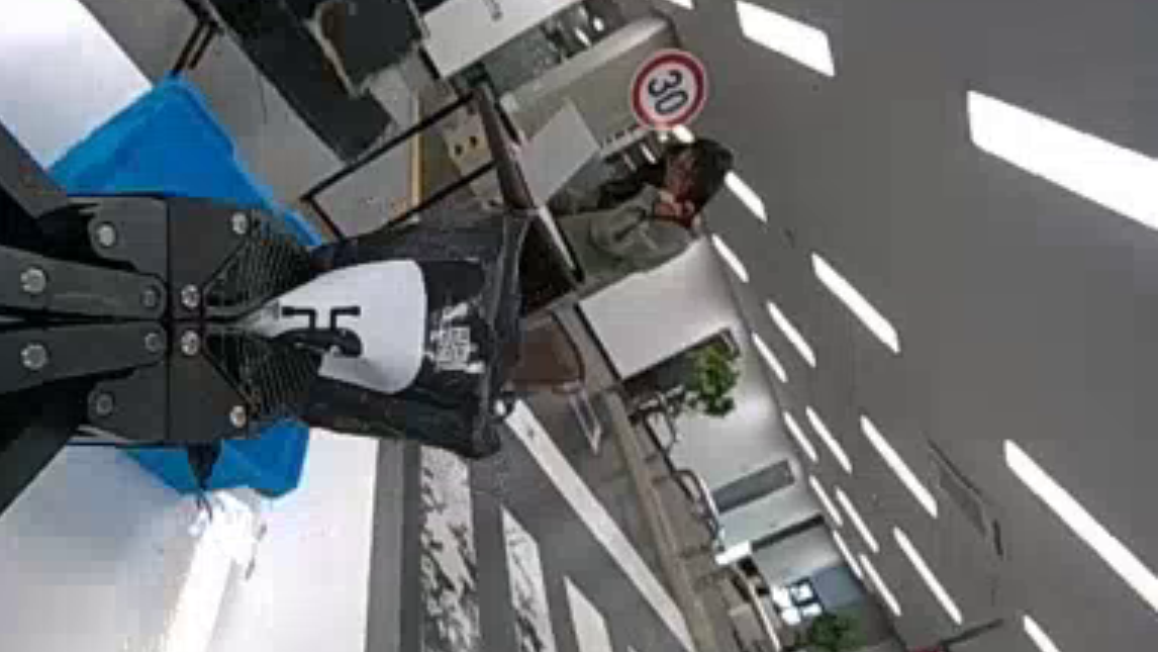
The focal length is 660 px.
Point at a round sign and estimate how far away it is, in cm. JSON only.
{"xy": [668, 89], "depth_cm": 358.0}
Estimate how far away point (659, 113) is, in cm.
364.0
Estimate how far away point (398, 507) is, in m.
2.355
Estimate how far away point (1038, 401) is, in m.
3.335
